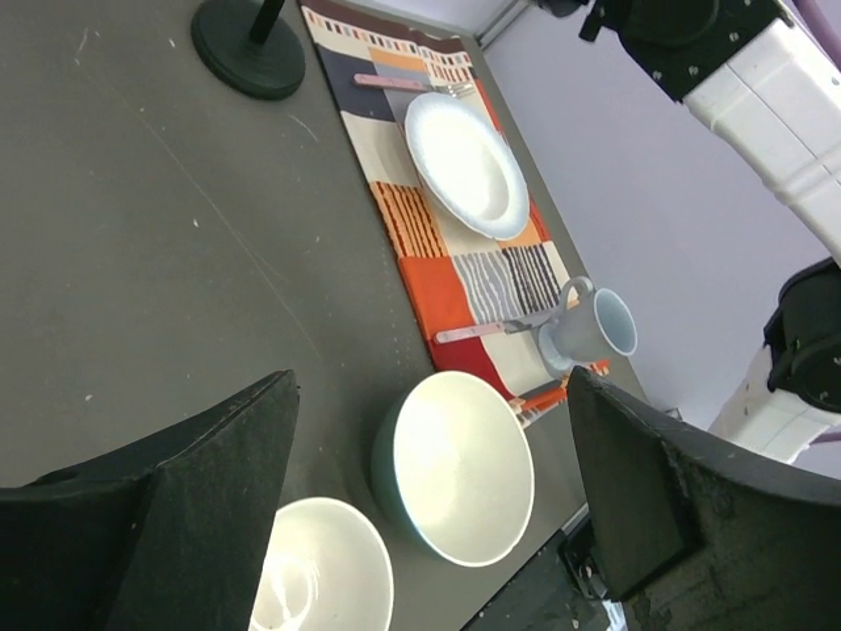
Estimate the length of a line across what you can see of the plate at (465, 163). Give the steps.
True size ≈ 20.8 cm
Opposite edges: (409, 107), (526, 224)
Apparent size = √((526 - 409)² + (224 - 107)²) = 165 px
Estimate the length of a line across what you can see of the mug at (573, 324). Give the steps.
True size ≈ 11.5 cm
Opposite edges: (538, 334), (628, 309)
Apparent size = √((628 - 538)² + (334 - 309)²) = 93 px
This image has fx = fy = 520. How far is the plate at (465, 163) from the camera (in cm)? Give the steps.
Depth = focal length × true size / apparent size = 520 × 20.8 / 165 = 65.6 cm
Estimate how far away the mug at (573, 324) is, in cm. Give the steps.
Depth = focal length × true size / apparent size = 520 × 11.5 / 93 = 64.3 cm
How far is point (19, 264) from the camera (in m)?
0.329
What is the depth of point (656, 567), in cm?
8.9
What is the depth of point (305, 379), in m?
0.434
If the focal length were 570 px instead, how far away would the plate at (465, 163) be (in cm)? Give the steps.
Depth = focal length × true size / apparent size = 570 × 20.8 / 165 = 71.9 cm
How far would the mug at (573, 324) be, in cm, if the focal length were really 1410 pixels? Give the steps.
Depth = focal length × true size / apparent size = 1410 × 11.5 / 93 = 174.4 cm
